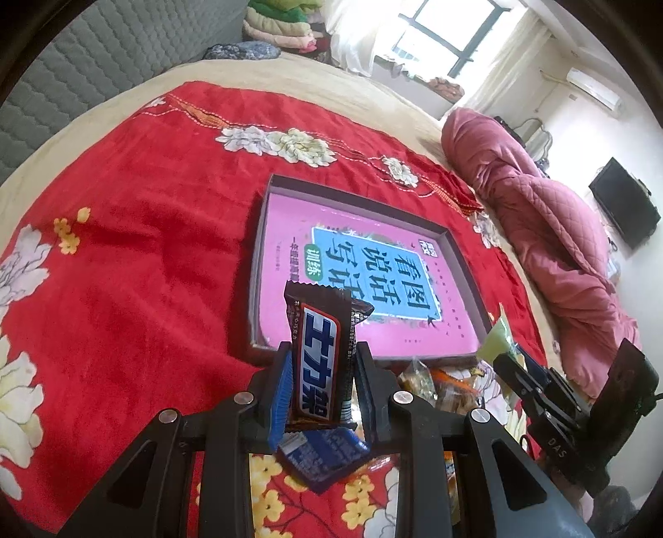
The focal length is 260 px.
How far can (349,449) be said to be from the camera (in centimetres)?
13.2

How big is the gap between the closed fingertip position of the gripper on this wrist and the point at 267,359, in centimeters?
7.1

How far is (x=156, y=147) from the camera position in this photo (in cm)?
26.7

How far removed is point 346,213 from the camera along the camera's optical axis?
0.347 metres

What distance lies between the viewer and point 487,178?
67.2 cm

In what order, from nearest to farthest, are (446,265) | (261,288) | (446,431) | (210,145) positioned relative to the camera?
(446,431)
(261,288)
(210,145)
(446,265)

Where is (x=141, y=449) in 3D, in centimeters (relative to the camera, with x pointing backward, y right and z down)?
(-4.7, -5.2, 4.7)

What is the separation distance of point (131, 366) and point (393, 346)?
0.236 m

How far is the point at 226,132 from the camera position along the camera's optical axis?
35.1 centimetres

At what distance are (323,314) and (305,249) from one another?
0.181 meters

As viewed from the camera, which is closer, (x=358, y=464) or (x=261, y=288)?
(x=358, y=464)

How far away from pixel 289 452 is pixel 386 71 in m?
3.033

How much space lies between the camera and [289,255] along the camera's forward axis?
0.265m

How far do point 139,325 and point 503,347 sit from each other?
28.8 centimetres

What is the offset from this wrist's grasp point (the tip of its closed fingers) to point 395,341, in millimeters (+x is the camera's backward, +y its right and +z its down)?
(-123, 72, 25)

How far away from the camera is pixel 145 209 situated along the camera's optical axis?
0.658 ft

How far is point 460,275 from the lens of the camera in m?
0.354

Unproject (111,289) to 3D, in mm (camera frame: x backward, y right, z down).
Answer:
(-158, -179, 5)

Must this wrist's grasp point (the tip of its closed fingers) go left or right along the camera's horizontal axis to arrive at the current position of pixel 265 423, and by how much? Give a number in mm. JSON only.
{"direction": "left", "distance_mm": 18}

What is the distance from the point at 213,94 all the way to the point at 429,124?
1.120 metres

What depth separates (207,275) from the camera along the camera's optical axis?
0.213m

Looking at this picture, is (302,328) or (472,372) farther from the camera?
(472,372)

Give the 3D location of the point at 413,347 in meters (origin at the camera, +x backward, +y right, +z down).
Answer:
(-0.258, 0.094, 0.069)

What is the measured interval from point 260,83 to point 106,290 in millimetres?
712

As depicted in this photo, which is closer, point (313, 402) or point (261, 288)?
point (313, 402)

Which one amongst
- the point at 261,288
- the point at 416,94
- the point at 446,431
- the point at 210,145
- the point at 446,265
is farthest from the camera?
the point at 416,94

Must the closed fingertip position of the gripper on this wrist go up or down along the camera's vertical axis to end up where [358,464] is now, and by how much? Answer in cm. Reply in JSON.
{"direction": "down", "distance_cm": 7.7}
